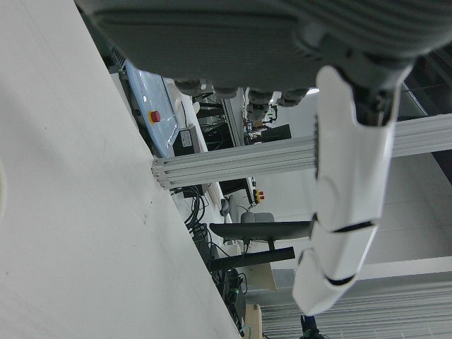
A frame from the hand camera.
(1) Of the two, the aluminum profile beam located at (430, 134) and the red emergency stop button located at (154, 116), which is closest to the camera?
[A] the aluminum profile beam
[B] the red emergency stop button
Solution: A
